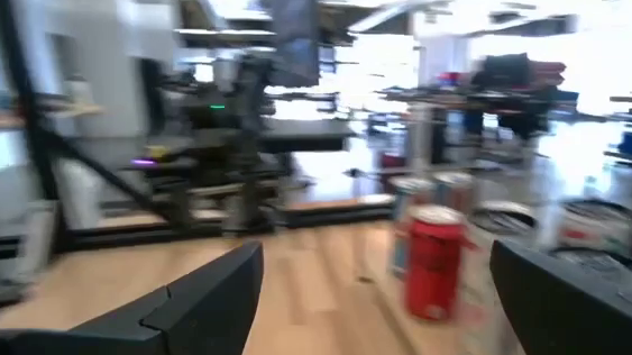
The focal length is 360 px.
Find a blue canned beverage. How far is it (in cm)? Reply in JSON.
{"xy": [454, 193], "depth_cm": 49.3}
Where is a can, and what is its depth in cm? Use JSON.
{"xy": [436, 237], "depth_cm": 37.7}
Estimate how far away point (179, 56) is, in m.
4.561
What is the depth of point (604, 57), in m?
3.911
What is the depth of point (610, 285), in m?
0.074
